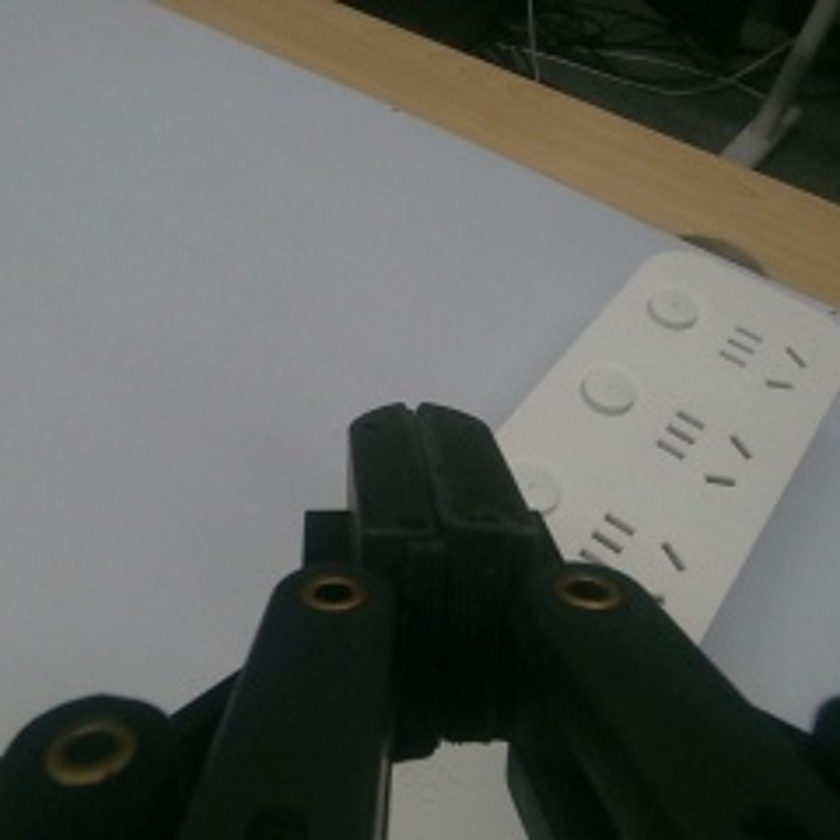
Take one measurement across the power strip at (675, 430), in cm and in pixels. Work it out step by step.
Physical size ≈ 6.5 cm
Edges: (558, 366), (782, 489)
Apparent size = √((782 − 558)² + (489 − 366)²) = 256 px
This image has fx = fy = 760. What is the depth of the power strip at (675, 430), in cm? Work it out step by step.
Depth = focal length × physical size ÷ apparent size = 760 × 6.5 ÷ 256 = 19.3 cm
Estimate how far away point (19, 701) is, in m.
0.19
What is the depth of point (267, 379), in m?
0.25
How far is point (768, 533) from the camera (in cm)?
22.3
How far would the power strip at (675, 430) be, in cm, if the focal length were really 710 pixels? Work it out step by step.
Depth = focal length × physical size ÷ apparent size = 710 × 6.5 ÷ 256 = 18.0 cm
